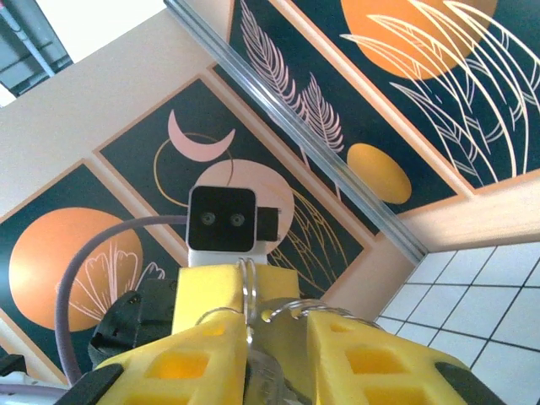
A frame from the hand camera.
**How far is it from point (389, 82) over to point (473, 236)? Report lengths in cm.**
36.7 cm

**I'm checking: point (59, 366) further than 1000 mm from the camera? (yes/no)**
No

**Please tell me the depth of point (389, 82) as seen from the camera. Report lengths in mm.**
571 mm

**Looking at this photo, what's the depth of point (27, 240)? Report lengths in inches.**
27.7 in

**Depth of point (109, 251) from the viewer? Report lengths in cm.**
73.1 cm

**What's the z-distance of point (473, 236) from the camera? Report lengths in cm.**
68.2 cm

